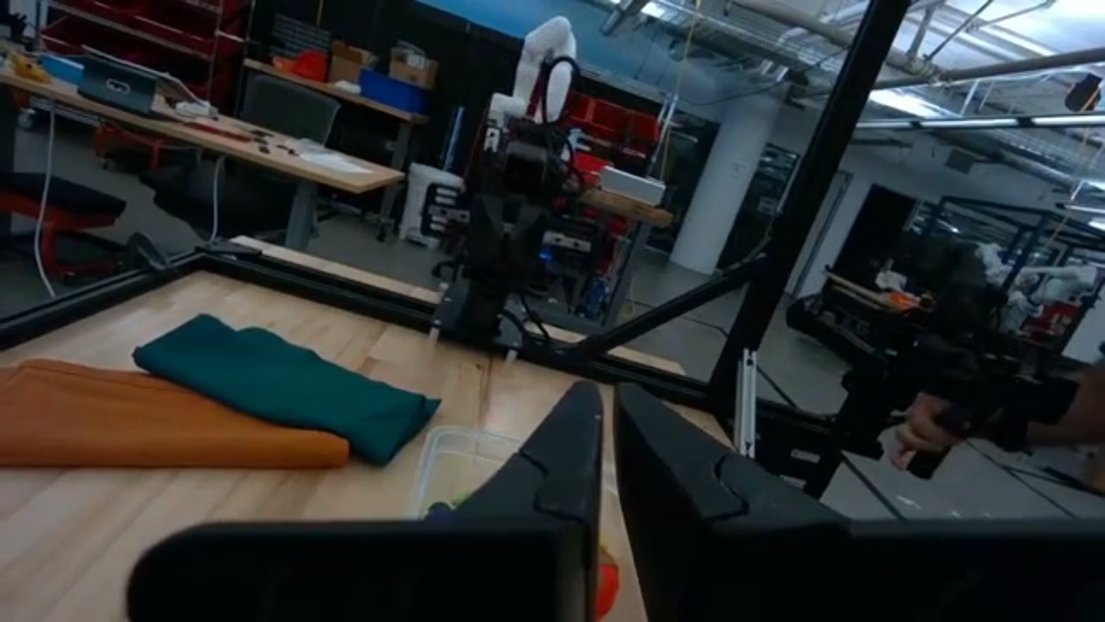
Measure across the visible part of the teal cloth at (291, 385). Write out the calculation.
Actual size: about 23.8 cm
Opposite edges: (165, 335), (413, 435)
Size in pixels = sqrt((413 - 165)^2 + (435 - 335)^2) = 267 px
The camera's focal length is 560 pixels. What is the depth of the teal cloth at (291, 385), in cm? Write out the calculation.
Distance from the camera = focal length * actual size / size in pixels = 560 * 23.8 / 267 = 49.9 cm
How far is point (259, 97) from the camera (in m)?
2.73
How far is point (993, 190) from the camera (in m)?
4.90
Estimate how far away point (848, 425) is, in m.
0.84
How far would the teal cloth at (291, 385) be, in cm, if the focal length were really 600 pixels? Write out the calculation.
Distance from the camera = focal length * actual size / size in pixels = 600 * 23.8 / 267 = 53.5 cm
